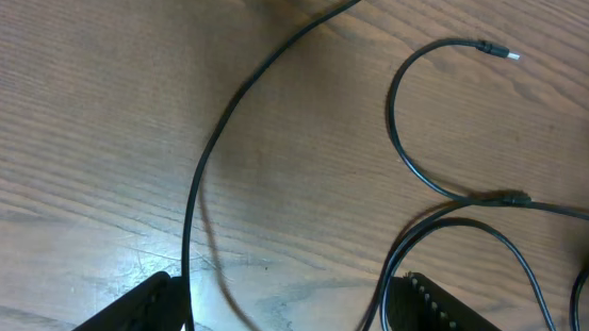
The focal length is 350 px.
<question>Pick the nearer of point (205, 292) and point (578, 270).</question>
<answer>point (205, 292)</answer>
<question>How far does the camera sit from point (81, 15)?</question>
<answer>236 mm</answer>
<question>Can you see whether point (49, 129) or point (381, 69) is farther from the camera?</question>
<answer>point (381, 69)</answer>
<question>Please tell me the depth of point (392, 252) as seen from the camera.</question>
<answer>281 mm</answer>
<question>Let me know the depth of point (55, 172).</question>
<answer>231 mm</answer>
